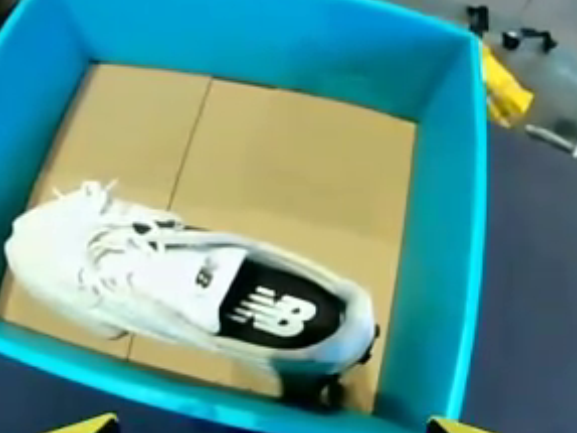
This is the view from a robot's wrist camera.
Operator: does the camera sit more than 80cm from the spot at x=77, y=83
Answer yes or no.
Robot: No.
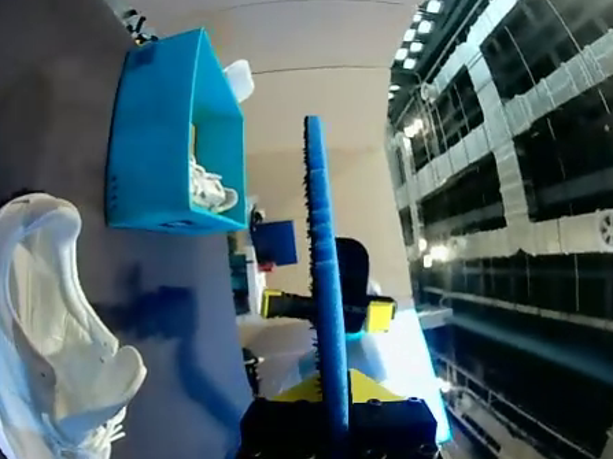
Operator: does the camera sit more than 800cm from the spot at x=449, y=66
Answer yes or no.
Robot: No.
